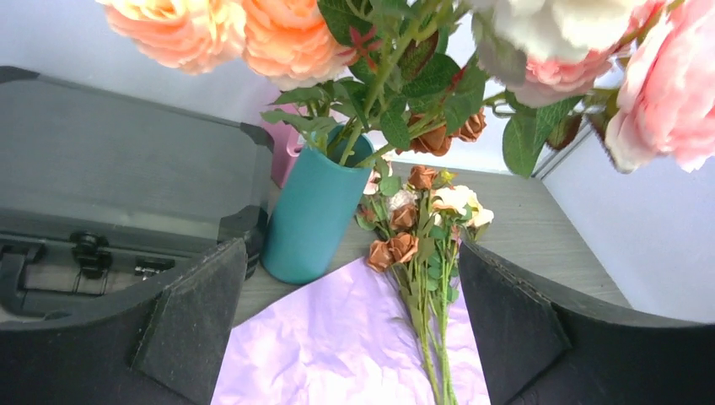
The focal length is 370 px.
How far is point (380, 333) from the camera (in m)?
0.48
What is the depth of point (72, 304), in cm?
36.2
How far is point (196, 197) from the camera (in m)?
0.40
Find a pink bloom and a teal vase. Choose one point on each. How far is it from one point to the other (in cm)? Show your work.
Pink bloom: pixel (661, 126), depth ≈ 13.9 cm
Teal vase: pixel (319, 200), depth ≈ 38.2 cm
Offset across the image ≈ 15.9 cm
Depth offset = 38.2 - 13.9 = 24.3 cm
Distance = √(offset across the image² + depth offset²) = √(15.9² + 24.3²) = 29.0 cm
